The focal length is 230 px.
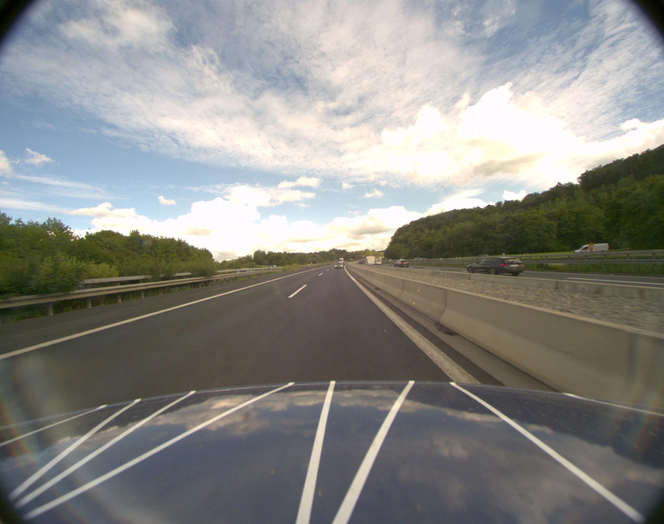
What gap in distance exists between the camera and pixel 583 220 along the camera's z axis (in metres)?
75.4

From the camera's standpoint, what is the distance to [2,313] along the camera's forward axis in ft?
23.2

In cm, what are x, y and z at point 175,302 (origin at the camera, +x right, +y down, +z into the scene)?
(-738, 176, 1088)

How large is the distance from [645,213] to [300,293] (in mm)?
58576

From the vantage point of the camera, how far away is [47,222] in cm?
3452

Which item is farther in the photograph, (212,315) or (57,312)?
(57,312)

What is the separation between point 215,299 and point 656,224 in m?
62.2

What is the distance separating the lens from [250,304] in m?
9.88

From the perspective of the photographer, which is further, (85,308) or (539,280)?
(539,280)

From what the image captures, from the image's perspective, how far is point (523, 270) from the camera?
1464 cm

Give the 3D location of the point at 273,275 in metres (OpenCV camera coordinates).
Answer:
(-8.37, 1.47, 32.74)

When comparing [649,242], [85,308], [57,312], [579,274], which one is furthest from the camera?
[649,242]

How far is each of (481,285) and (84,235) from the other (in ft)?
183

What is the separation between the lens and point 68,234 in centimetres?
3598

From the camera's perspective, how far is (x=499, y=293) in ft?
20.7

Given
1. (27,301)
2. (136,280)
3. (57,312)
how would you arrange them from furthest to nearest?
(136,280), (57,312), (27,301)

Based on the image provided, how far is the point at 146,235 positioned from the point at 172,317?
204ft

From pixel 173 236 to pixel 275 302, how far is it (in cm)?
7310

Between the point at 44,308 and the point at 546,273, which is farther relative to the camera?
the point at 546,273

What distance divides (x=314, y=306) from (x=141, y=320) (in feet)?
18.3

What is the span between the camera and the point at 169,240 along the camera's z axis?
6129 centimetres

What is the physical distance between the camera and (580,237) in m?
75.3

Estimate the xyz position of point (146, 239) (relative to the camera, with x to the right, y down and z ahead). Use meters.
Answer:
(-42.34, -5.69, 52.83)
